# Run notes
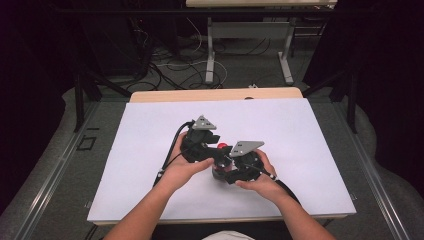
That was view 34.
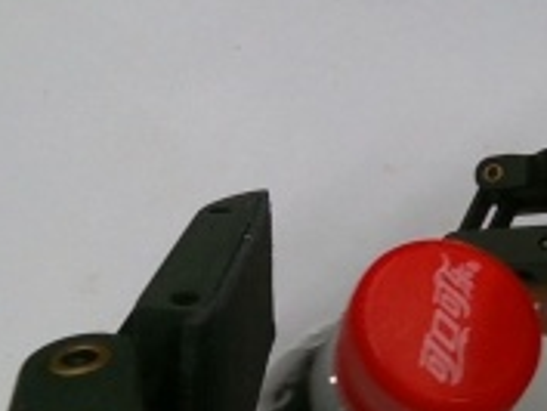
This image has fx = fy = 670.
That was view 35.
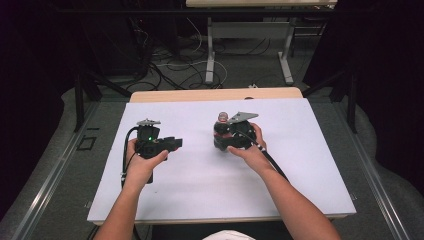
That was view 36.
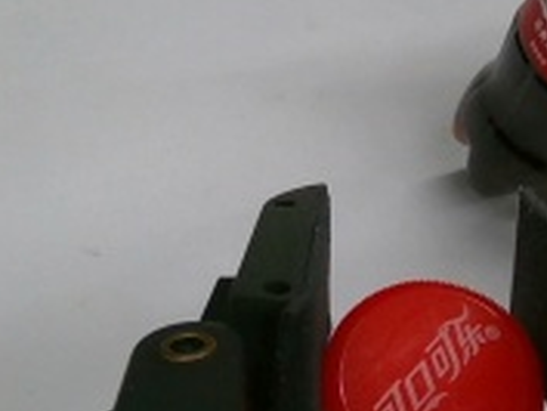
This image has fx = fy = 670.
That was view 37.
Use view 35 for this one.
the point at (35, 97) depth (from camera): 37 cm
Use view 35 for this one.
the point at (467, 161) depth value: 35 cm
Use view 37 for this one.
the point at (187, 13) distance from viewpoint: 31 cm
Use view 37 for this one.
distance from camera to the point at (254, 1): 32 cm
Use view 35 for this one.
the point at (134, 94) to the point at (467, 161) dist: 18 cm
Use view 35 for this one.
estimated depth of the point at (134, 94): 37 cm
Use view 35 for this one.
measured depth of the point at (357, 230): 32 cm
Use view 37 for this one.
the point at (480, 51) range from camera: 34 cm
